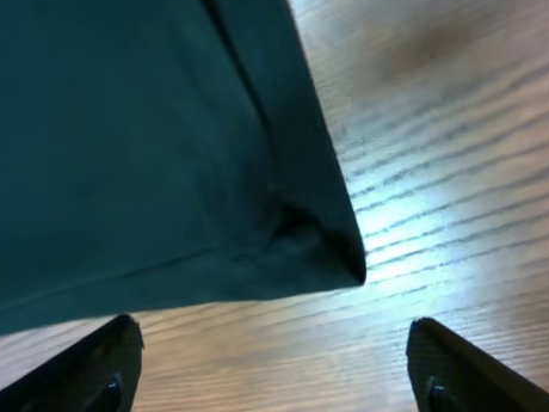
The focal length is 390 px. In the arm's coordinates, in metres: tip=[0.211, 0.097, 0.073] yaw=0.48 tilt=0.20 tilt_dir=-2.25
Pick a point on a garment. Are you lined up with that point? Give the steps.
Garment: pixel (118, 178)
Going straight down, the gripper lands at: (308, 186)
Gap right in the image ~ -0.091 m
Gap up in the image ~ -0.007 m, ignoring height (the point only appears above the landing spot because of the viewpoint)
Image right, in the arm's axes = (cos(yaw), sin(yaw)) = (cos(0.48), sin(0.48)) = (0.887, 0.462)
Image up, in the arm's axes = (-sin(yaw), cos(yaw)) = (-0.462, 0.887)
Move = gap right * image right + gap up * image up = -0.091 * (0.887, 0.462) + (-0.007) * (-0.462, 0.887) = (-0.077, -0.048) m
Target = tip + move = (0.211, 0.097) + (-0.077, -0.048) = (0.134, 0.049) m
Length of the move = sqrt((-0.077)**2 + (-0.048)**2) = 0.091 m
Lined up (within 0.02 m)? 0.091 >= 0.02, so no
